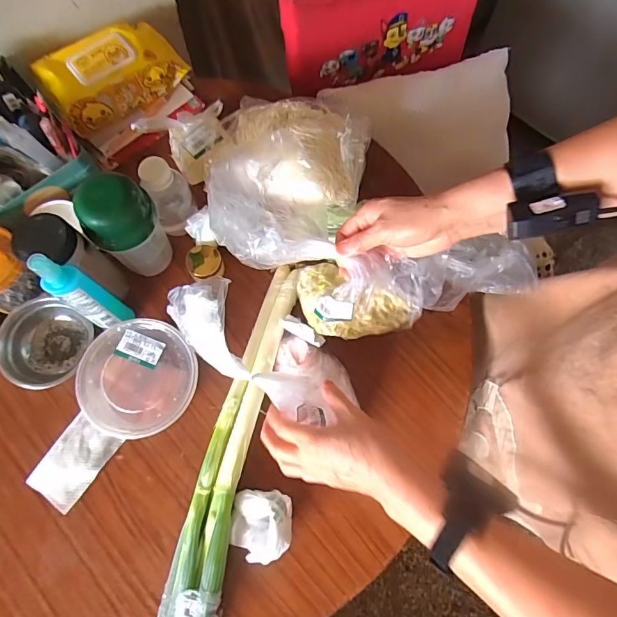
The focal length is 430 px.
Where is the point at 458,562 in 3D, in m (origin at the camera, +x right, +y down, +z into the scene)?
(0.127, 0.215, 0.363)

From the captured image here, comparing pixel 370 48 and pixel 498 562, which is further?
pixel 370 48

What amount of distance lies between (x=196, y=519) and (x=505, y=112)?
38.75 inches

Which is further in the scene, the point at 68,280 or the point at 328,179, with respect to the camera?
the point at 328,179

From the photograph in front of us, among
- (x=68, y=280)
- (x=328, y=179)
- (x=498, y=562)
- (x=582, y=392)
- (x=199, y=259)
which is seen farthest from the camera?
(x=199, y=259)

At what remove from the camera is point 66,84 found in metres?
0.629

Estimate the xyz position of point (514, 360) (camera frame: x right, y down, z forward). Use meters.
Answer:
(0.284, 0.071, 0.591)

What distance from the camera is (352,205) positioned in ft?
2.037

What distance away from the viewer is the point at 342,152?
616 millimetres

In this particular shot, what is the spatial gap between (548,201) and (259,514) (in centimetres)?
46.6

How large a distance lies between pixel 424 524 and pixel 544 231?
10.86 inches

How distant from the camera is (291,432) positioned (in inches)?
17.90

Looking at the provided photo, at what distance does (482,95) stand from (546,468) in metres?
0.785

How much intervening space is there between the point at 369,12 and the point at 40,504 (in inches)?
37.19

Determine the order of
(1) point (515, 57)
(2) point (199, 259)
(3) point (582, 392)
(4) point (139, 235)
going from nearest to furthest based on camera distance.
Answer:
(3) point (582, 392) < (4) point (139, 235) < (2) point (199, 259) < (1) point (515, 57)

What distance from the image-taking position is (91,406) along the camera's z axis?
1.728 feet

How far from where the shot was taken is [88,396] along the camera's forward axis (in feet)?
1.736

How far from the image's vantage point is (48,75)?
2.072ft

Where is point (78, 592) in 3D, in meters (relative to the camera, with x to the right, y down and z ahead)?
(-0.282, 0.349, 0.527)

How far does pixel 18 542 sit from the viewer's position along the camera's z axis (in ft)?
1.765

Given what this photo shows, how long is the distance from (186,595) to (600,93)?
1878 mm

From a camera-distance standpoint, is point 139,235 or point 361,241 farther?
point 139,235

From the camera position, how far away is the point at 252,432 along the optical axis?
554mm
